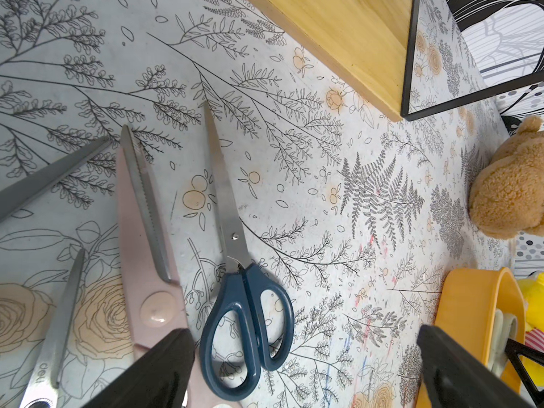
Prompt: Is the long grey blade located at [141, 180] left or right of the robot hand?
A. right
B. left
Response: B

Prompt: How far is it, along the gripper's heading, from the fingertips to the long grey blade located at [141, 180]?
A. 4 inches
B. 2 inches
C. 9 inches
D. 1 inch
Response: B

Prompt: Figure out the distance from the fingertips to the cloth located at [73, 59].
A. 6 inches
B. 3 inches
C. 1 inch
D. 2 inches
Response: A

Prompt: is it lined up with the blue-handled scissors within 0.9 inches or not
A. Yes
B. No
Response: B

